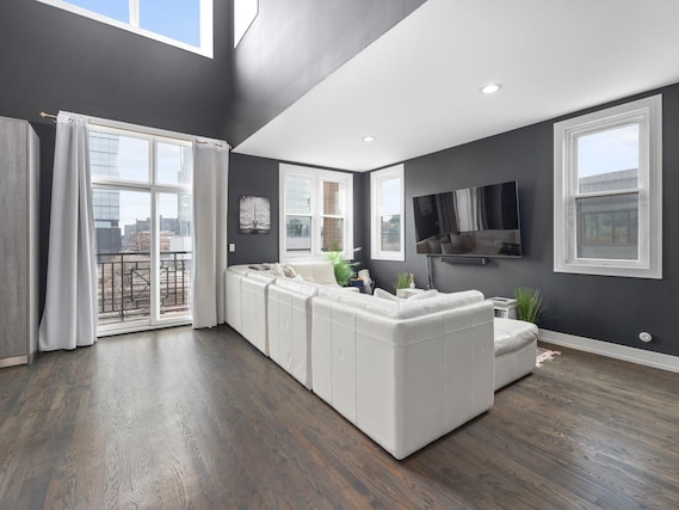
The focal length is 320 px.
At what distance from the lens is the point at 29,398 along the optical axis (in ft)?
8.18

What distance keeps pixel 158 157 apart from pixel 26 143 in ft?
4.62

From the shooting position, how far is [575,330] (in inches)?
137

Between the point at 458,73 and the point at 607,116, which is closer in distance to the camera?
the point at 458,73

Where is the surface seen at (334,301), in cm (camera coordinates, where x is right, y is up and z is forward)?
(-3, -31, 218)

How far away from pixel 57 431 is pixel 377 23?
3322 millimetres

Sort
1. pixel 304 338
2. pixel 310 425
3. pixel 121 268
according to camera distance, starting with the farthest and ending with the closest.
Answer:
1. pixel 121 268
2. pixel 304 338
3. pixel 310 425

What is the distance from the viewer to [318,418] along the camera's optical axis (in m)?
2.18

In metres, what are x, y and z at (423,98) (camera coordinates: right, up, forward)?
(0.78, 1.46, 3.01)

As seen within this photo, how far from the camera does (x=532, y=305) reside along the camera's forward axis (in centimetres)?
363

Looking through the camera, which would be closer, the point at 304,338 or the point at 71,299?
the point at 304,338

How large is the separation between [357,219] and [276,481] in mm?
4995

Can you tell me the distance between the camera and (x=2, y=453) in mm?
1841

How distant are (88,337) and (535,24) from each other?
5.04 m

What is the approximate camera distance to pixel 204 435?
6.57 ft

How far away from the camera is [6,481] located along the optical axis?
162 centimetres

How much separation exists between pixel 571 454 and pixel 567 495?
35 centimetres

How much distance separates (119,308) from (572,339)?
5.60 m

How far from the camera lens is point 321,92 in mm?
2866

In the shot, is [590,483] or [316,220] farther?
[316,220]

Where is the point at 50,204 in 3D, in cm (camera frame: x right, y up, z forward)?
(-326, 57, 367)

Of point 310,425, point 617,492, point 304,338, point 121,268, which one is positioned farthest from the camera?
point 121,268

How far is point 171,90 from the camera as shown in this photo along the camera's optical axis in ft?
14.3
